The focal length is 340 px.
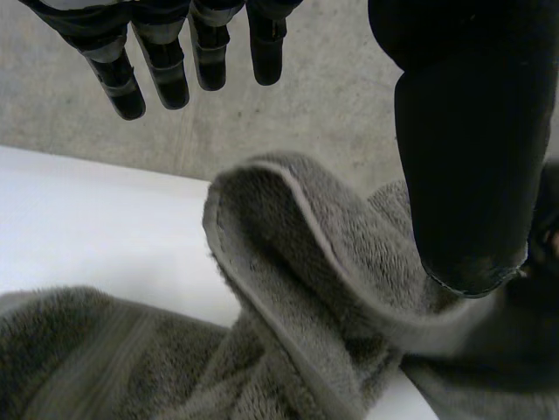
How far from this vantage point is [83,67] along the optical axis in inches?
23.45

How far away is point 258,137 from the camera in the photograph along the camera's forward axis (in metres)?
0.740

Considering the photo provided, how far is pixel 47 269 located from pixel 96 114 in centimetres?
44.6

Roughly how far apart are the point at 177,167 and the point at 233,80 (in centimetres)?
21.0

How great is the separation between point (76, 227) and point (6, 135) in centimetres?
39.2

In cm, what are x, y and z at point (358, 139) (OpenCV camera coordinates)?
(18.8, -17.6, 82.4)

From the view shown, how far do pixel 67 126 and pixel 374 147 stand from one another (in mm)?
659

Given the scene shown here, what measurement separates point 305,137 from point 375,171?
0.707 feet

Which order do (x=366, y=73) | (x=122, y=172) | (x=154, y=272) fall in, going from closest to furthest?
(x=154, y=272) → (x=122, y=172) → (x=366, y=73)

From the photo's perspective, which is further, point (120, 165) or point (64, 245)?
point (120, 165)

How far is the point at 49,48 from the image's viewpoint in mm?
571

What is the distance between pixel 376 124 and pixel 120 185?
0.592 meters

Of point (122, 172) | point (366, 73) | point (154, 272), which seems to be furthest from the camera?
point (366, 73)

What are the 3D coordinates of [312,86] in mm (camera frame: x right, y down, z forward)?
(69, -275, 743)

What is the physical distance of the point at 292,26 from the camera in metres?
0.689

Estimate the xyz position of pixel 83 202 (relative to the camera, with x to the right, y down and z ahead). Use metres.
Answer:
(-0.239, -0.013, 0.413)

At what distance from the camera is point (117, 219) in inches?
15.38

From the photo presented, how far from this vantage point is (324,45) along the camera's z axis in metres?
0.722

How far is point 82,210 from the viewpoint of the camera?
390mm

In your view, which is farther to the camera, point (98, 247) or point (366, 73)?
point (366, 73)

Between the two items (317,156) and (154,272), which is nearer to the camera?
(154,272)

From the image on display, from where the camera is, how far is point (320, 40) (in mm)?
717

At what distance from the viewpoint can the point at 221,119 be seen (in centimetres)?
70.3
